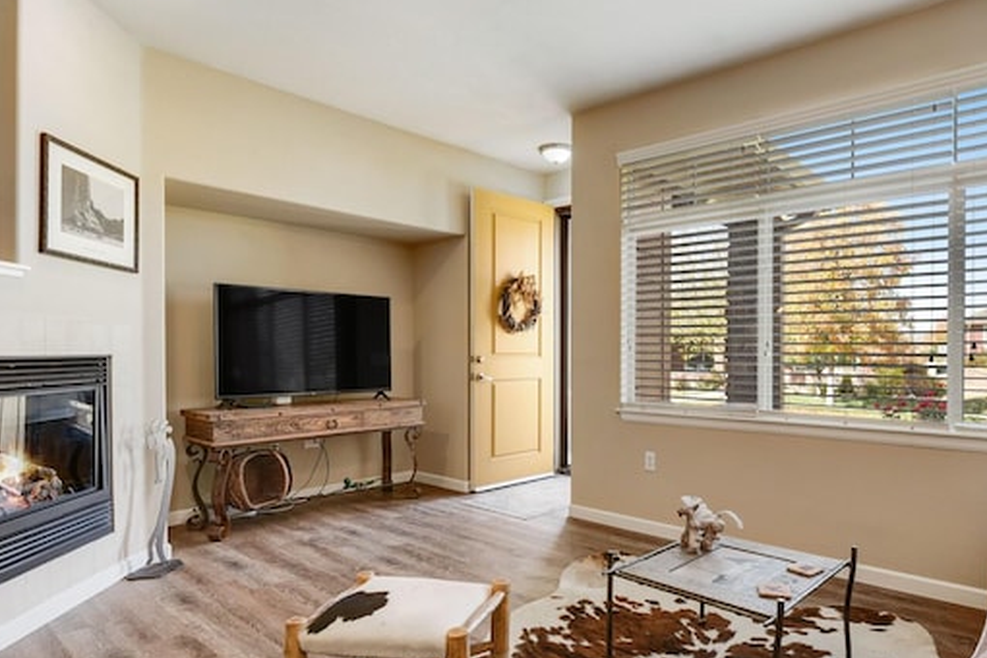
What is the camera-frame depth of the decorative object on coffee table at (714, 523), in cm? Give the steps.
Edge pixels: (682, 523), (743, 523)
True size across the line of sight ≈ 21.8 cm
Size in the image = 743 - 682 = 61 px
Focal length ≈ 640 px
Depth = focal length * true size / size in the image = 640 * 21.8 / 61 = 228.7 cm
